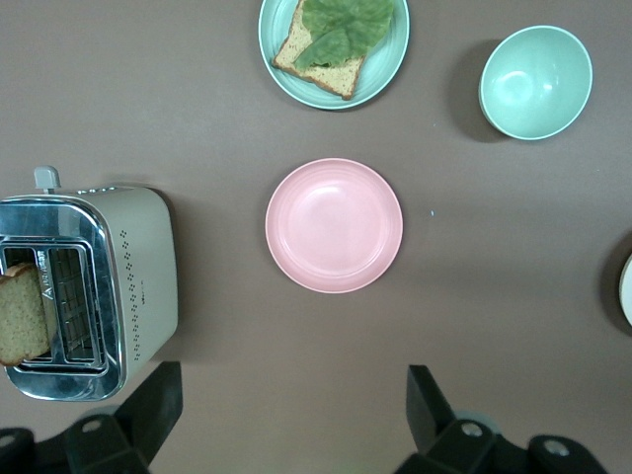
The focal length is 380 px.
**Is point (441, 360) nearer to the point the photo was taken from than point (10, 349)?**
Nope.

**Point (508, 338) — depth? Answer in a sentence.**
It's 596 millimeters away.

**Say the depth of point (301, 456). Tell me briefly.**
661 millimeters, roughly.

**Depth reading at point (559, 165)? Tell me briefly.**
Estimated at 540 millimeters.

**If I'm looking through this camera, how far away is point (57, 371)? Tell me briefly.**
About 455 millimeters.

**how far away is point (18, 68) from the camera in this shot
Answer in a sentence.**
It's 554 millimeters away.

